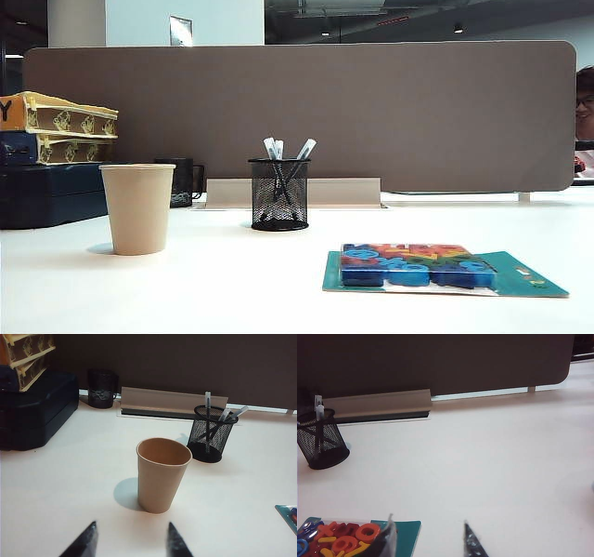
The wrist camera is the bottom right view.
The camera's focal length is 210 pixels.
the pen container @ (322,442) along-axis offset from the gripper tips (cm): 29.2
